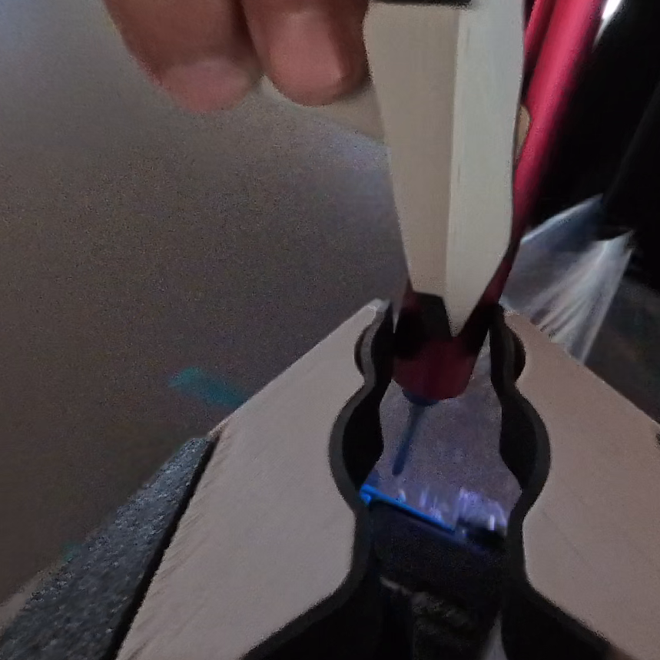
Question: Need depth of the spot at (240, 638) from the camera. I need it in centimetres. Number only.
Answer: 6.7

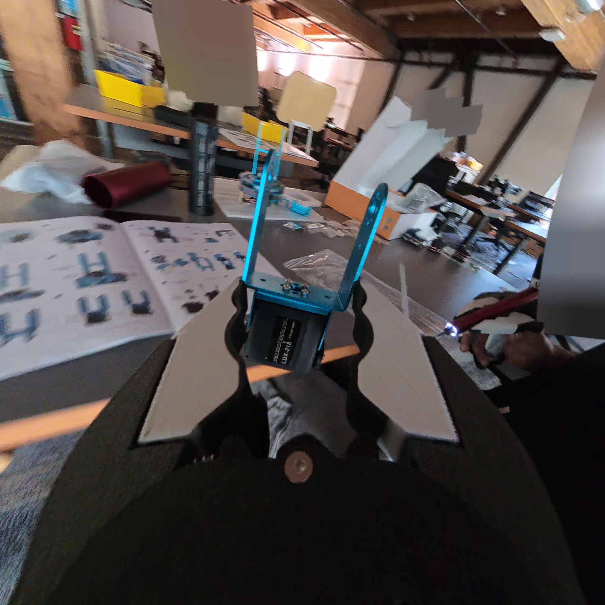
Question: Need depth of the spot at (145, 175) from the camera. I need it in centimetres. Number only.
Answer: 53.9

